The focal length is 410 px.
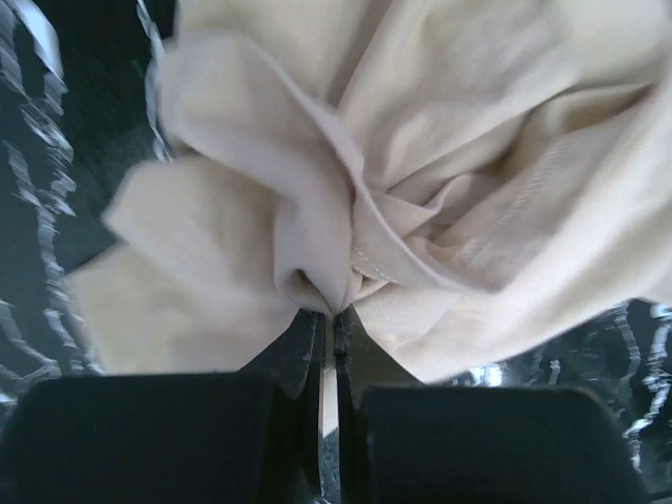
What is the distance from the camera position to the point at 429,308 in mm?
170

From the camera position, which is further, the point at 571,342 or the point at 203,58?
the point at 571,342

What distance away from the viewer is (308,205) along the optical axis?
0.142 meters

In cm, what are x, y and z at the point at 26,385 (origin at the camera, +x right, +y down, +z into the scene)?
(-16.3, 6.8, 21.2)

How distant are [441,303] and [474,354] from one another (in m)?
0.044

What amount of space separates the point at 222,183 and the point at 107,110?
0.061 metres

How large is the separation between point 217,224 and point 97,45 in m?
0.088

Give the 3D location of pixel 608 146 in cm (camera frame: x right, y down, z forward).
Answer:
(11.1, -4.5, 16.6)

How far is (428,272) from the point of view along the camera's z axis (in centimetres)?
15.6

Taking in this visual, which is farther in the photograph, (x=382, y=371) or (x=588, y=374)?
(x=588, y=374)

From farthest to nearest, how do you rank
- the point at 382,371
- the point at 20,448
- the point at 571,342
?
1. the point at 571,342
2. the point at 382,371
3. the point at 20,448

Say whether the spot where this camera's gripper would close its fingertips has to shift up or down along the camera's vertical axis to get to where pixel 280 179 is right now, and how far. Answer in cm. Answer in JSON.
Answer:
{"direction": "up", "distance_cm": 4.7}

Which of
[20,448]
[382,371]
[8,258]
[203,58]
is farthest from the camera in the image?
[8,258]

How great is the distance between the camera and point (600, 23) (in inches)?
6.57

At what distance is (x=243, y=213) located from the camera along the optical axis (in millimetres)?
168

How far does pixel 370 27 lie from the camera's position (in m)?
0.170

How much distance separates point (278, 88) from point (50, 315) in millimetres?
159

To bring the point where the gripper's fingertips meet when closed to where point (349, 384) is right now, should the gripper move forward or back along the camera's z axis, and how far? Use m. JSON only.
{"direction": "back", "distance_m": 0.076}

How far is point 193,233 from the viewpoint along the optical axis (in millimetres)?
169

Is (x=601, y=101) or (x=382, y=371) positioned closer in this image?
(x=382, y=371)

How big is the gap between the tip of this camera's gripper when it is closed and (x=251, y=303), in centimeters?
4.2

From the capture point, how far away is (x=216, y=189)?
169 millimetres

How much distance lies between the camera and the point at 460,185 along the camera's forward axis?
0.179 meters

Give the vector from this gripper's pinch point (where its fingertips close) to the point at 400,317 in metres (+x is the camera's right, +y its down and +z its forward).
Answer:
(0.027, 0.006, 0.018)

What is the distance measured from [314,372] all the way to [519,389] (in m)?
0.053

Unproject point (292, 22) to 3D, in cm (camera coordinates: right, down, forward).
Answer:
(-1.8, -9.5, 16.5)

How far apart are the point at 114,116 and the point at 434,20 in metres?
0.140
